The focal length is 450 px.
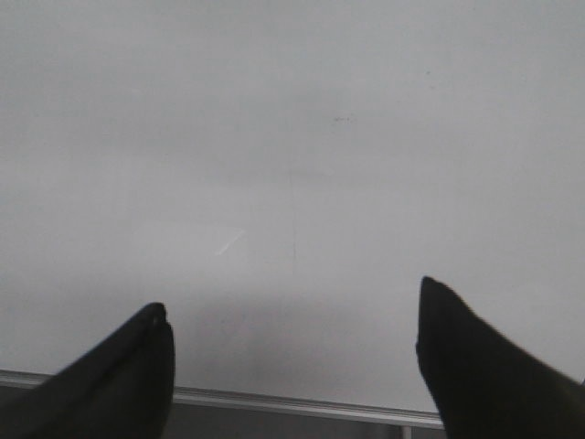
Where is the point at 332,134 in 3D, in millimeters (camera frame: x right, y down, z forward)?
(26, -45, 272)

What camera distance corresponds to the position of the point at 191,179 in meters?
0.292

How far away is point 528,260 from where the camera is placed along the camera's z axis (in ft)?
1.005

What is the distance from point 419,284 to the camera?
0.322 meters

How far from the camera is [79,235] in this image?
317mm

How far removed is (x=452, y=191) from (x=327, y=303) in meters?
0.120

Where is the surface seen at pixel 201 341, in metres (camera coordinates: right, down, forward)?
(-0.070, 0.105, 0.360)

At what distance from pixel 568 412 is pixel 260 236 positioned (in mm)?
253

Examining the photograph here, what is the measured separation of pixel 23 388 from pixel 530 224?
0.431 meters

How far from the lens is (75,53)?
258 millimetres

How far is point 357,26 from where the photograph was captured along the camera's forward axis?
0.798 feet

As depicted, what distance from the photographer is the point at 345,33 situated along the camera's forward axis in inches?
9.65

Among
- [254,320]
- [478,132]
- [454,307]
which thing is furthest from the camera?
[254,320]

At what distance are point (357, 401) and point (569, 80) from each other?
0.285 meters

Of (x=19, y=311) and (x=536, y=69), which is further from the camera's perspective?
(x=19, y=311)

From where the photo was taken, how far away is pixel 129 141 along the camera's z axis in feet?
0.924

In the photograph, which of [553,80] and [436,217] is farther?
[436,217]

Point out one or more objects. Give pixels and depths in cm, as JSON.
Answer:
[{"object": "strip", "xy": [303, 404], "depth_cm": 38.7}, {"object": "bare whiteboard", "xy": [293, 110], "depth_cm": 26.7}]
